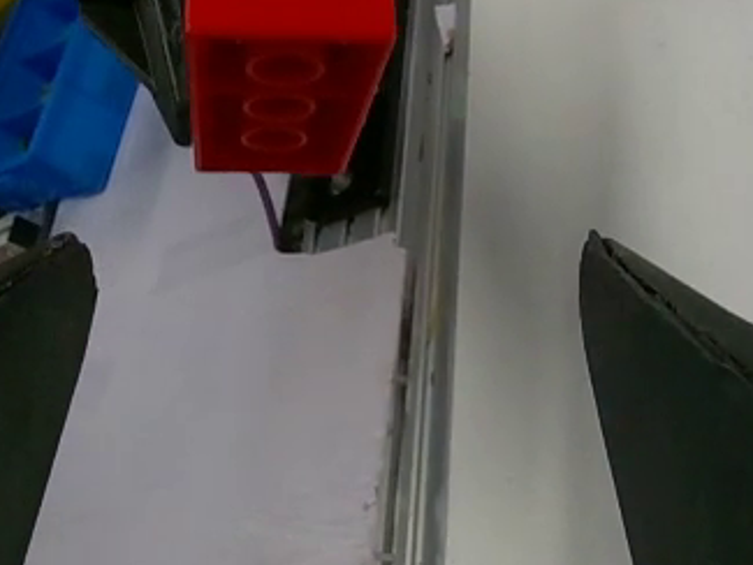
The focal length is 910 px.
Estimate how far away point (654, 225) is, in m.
0.446
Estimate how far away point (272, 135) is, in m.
0.175
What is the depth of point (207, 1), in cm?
13.6
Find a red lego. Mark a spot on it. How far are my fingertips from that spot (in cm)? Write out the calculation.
Where the fingertips would meet: pixel (337, 251), depth ≈ 14.9 cm
Red lego: pixel (290, 8), depth ≈ 13.7 cm
Forward = object depth − fingertip depth = 13.7 − 14.9 = -1.2 cm
Right of the fingertips ≈ -0.7 cm
Down from the fingertips ≈ -3.8 cm
Distance = √(forward² + right² + down²) = √((-1.2)² + (-0.7)² + (-3.8)²) = 4.0 cm
